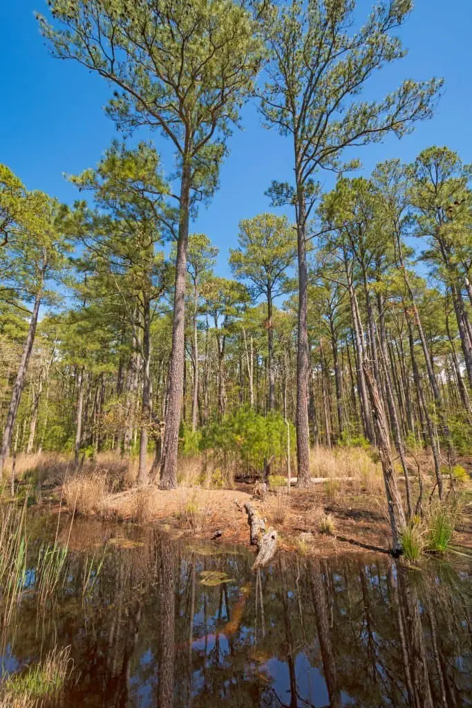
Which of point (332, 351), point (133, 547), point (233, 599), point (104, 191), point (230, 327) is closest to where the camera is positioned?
point (233, 599)

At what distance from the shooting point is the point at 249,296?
60.4ft

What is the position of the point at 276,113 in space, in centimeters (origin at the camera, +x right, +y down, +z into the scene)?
(145, -856, 1105)

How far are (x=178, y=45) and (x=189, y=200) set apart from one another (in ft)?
12.5

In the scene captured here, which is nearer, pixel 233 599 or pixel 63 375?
pixel 233 599

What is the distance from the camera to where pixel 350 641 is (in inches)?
100

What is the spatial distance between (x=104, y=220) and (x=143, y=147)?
2557 millimetres

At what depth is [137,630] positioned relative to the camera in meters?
2.76

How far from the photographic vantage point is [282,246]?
56.3 feet

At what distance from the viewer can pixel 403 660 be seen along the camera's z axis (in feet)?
7.51

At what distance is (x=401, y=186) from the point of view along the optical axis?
1499cm

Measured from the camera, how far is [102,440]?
20.2 meters

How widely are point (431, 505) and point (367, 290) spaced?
11916 millimetres

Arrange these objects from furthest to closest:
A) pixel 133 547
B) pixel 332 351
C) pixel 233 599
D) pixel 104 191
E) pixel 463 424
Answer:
pixel 332 351
pixel 104 191
pixel 463 424
pixel 133 547
pixel 233 599

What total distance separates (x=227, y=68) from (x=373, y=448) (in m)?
15.1

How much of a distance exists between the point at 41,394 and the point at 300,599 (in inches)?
997

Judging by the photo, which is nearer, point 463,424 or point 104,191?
point 463,424

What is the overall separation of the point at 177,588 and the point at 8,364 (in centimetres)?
1525

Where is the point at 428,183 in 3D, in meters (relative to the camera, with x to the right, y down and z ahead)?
(9.45, -8.35, 15.19)

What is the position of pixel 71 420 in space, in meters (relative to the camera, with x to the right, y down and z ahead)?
(-10.76, 4.32, 20.28)

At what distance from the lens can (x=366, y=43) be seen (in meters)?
9.39

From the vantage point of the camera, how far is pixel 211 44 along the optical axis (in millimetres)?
8469

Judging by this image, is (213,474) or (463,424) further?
(213,474)
